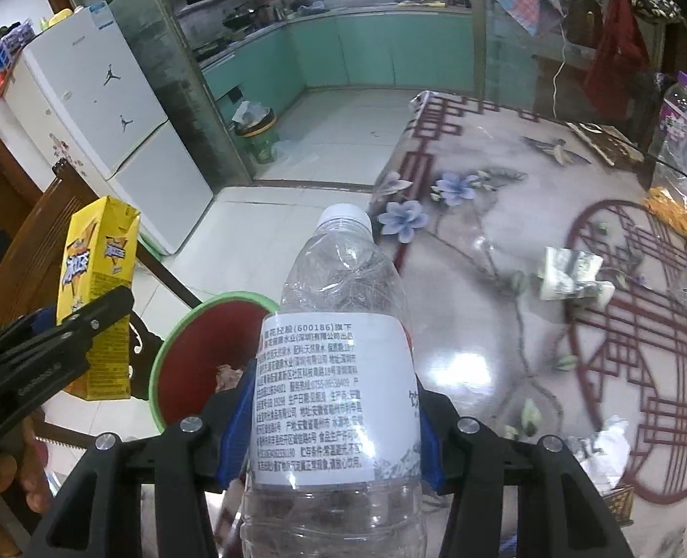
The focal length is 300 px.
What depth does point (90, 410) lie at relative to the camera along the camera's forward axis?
1056 mm

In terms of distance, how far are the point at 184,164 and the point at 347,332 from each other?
1744 millimetres

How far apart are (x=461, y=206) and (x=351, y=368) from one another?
1.056ft

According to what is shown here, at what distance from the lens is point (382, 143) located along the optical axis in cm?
171.9

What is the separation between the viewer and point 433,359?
0.830 ft

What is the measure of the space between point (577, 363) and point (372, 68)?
263.1 cm

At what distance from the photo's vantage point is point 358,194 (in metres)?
1.487

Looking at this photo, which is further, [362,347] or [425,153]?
[425,153]

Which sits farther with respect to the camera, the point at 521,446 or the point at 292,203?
the point at 292,203

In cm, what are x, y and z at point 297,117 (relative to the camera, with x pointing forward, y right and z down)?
(214.2, -34.8, -129.2)

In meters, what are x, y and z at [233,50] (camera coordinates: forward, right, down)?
(1.442, -0.683, -1.494)

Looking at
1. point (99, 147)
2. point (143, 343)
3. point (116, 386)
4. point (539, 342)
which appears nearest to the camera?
point (116, 386)

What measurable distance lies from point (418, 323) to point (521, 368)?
0.109 meters

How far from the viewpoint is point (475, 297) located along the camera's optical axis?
0.278m

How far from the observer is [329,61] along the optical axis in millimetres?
2132

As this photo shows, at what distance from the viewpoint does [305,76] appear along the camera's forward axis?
2.314m

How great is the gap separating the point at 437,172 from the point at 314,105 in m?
2.281

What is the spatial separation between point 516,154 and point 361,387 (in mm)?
469

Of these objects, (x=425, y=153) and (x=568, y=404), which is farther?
(x=425, y=153)

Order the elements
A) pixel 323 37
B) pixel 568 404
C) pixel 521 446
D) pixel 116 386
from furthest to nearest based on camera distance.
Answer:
pixel 323 37, pixel 568 404, pixel 116 386, pixel 521 446

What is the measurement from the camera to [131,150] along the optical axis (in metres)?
1.086

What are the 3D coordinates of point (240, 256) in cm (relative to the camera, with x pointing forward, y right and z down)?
(141.2, -49.8, -11.2)

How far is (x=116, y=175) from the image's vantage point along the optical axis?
1045mm
